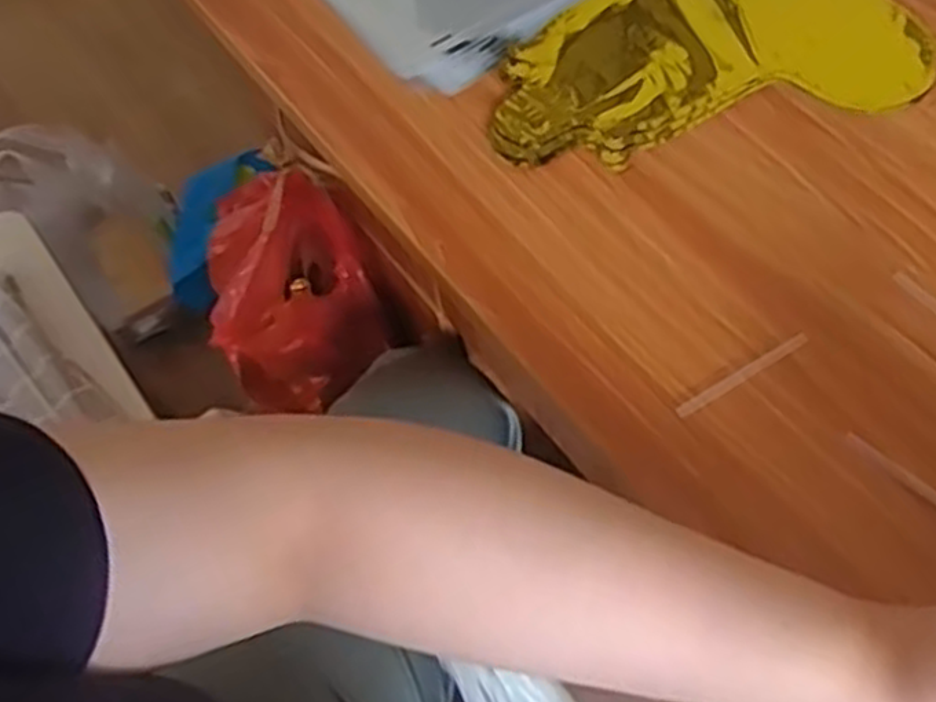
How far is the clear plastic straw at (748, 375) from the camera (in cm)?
47.1
